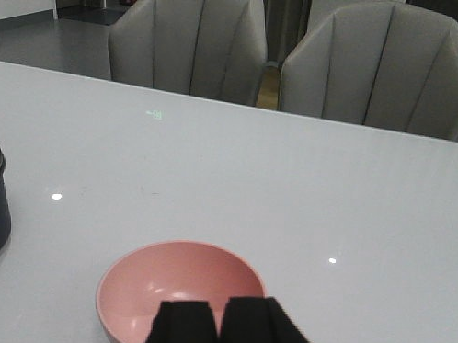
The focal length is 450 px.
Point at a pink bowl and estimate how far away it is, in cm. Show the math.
Location: (175, 270)
Edges: (99, 314), (249, 265)
Span in pixels = sqrt((249 - 99)^2 + (314 - 265)^2) = 158 px
Physical span ≈ 13.3 cm
Depth = focal length * physical span / span in pixels = 450 * 13.3 / 158 = 37.9 cm
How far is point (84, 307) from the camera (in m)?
0.418
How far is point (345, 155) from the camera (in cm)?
75.2
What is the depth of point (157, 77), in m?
1.407
